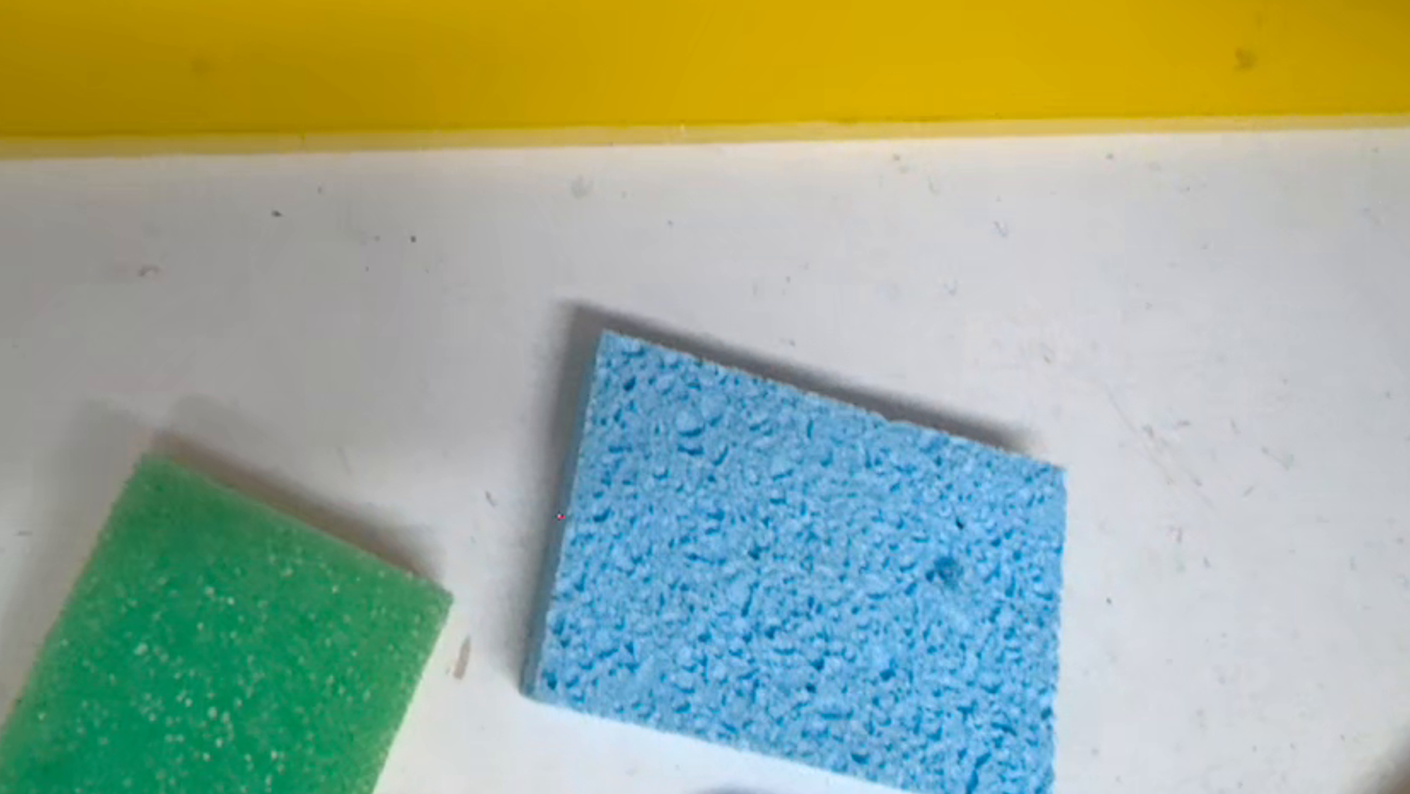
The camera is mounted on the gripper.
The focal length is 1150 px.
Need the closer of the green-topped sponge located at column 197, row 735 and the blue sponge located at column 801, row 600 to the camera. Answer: the green-topped sponge
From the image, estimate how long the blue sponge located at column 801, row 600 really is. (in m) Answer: roughly 0.119 m
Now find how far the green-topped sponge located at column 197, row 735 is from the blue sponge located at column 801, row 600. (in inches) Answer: roughly 5.0 in
